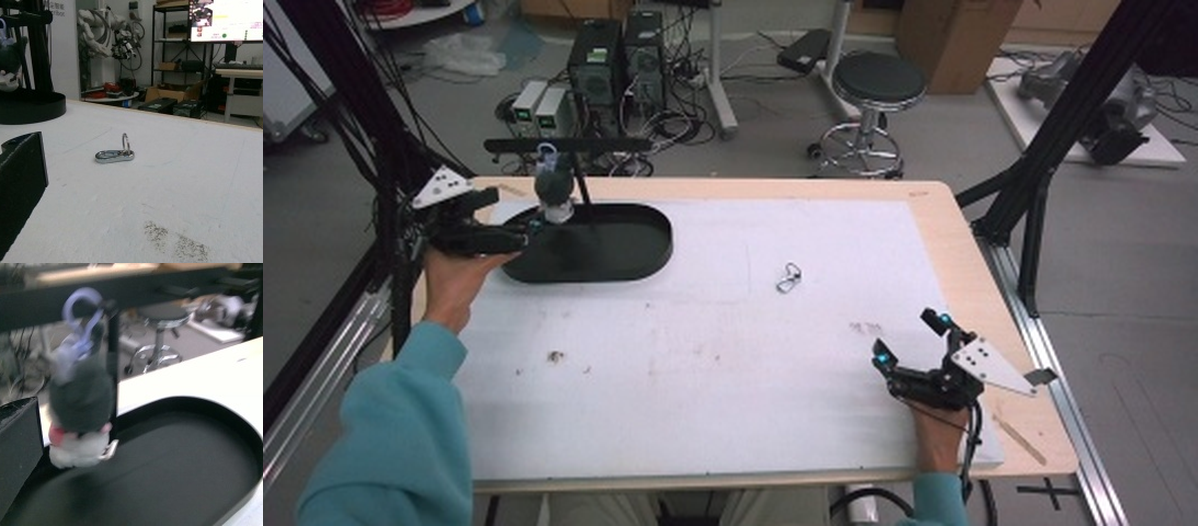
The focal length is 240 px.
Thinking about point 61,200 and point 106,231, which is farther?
point 61,200

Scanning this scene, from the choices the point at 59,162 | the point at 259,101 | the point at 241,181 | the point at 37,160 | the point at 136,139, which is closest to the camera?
the point at 37,160

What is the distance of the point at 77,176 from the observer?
25.5cm

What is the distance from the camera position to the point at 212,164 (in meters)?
0.280

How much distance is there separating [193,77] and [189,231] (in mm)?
3164

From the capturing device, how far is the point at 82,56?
2901mm

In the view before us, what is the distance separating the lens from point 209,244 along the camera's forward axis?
168 mm

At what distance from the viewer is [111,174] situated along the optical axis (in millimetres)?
260

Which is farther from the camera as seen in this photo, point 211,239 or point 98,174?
point 98,174

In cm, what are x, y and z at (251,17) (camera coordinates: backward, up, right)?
(-149.1, 72.5, 75.9)

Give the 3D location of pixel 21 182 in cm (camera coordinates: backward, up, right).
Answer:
(-7.2, -1.6, -3.4)

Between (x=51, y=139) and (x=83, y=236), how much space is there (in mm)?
210

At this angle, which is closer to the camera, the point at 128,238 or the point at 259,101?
the point at 128,238

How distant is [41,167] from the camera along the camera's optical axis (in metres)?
0.084

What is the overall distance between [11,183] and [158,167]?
0.219 meters

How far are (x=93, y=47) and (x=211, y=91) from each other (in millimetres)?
1486

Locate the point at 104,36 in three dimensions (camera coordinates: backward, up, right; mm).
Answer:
(-2831, 1131, -320)

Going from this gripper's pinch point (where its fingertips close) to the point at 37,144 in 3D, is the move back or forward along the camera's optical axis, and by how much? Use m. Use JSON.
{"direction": "back", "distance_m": 0.029}

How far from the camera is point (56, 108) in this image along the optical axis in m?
0.456

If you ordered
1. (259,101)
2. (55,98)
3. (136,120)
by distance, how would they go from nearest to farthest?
(136,120)
(55,98)
(259,101)

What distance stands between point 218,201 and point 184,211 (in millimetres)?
35

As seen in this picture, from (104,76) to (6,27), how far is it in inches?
106.98

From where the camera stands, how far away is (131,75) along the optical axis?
3.572 metres

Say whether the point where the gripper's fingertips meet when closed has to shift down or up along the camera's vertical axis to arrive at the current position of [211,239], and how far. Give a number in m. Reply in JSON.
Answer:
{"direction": "down", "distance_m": 0.071}

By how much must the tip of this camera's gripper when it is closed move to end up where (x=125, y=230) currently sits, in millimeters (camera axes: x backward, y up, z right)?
(-69, -68, -14)

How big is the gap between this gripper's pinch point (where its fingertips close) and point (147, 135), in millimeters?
260

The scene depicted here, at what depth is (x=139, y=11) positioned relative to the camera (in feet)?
10.579
